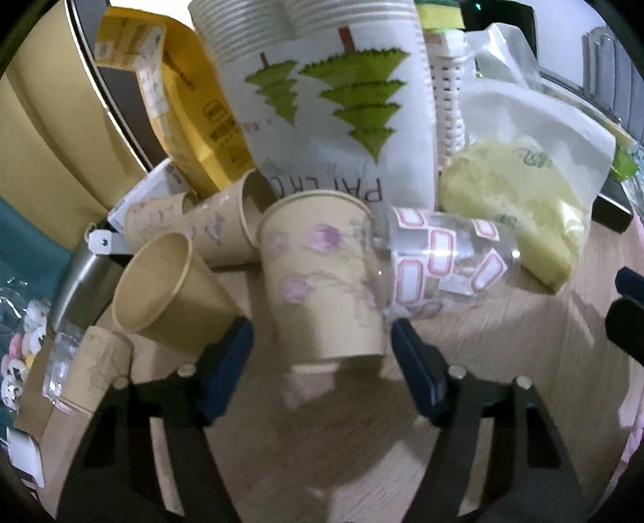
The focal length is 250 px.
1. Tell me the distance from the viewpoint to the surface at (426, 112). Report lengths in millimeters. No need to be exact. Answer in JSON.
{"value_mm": 111}
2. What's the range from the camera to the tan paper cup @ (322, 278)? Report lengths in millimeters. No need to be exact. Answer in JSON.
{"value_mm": 109}
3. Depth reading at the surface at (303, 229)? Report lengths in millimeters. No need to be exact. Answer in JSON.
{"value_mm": 121}
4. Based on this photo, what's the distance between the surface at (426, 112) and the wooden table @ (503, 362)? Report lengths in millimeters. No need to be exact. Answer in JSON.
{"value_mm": 152}
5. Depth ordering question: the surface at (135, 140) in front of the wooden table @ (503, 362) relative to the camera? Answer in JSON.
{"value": false}
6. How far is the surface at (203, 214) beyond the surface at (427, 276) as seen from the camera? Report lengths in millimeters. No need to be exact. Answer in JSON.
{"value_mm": 67}
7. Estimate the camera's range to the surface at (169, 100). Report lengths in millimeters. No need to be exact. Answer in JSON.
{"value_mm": 139}
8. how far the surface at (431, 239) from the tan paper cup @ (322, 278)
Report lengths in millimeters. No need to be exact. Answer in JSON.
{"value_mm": 52}
